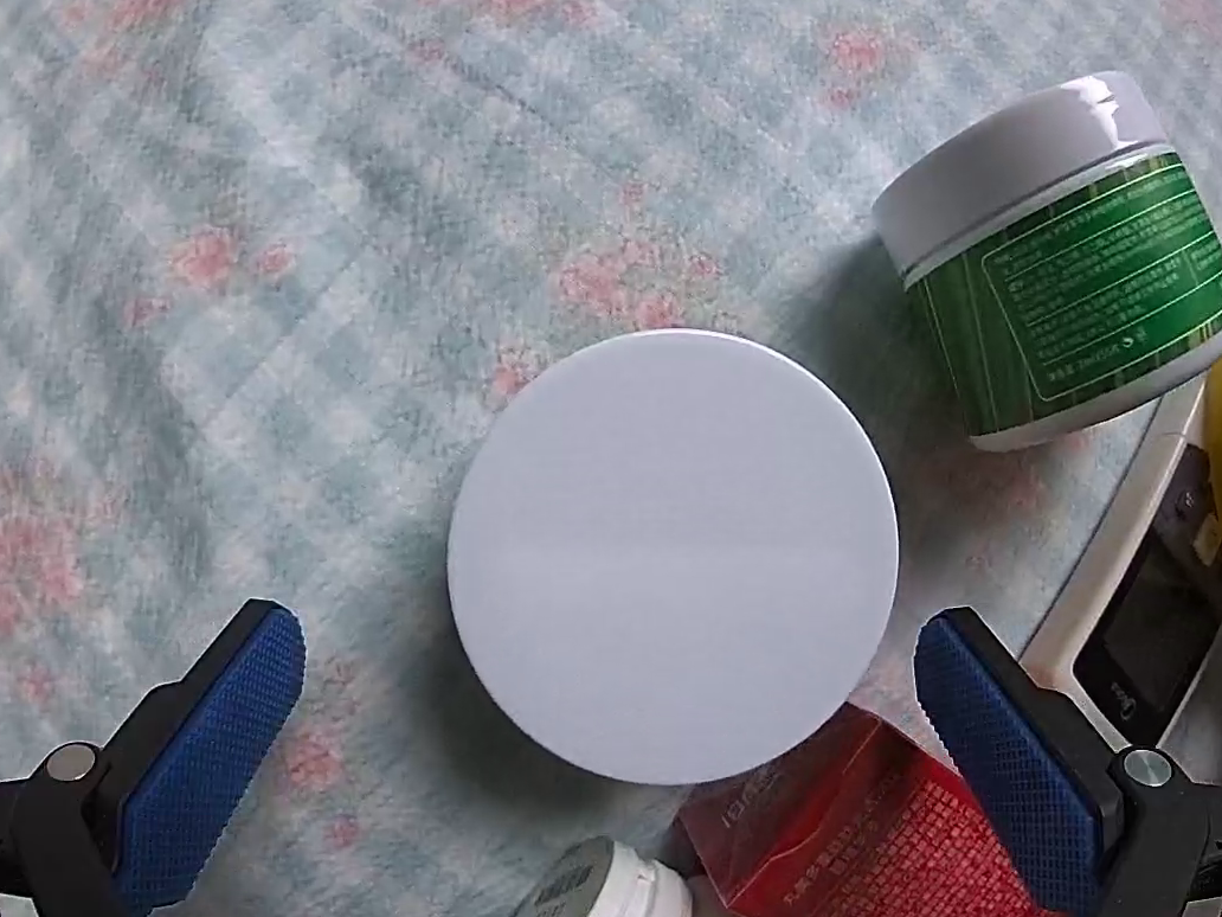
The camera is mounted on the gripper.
Input: To stop the white lid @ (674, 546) from being pushed sideways into the white-lidded jar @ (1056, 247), which side of the white lid should a stopper go on, right or left, as the camera sees it?
Output: right
Input: If you read the image row by row starting at the top edge, which of the white lid or the white-lidded jar comes up first?
Output: the white-lidded jar
Input: Which side of the white-lidded jar, right or left from the camera's view, is farther from the white lid for a hand to reach in?
Output: right
Input: Trimming the image from the bottom edge upward, which of the white lid or the white-lidded jar stays visible longer?
Output: the white-lidded jar
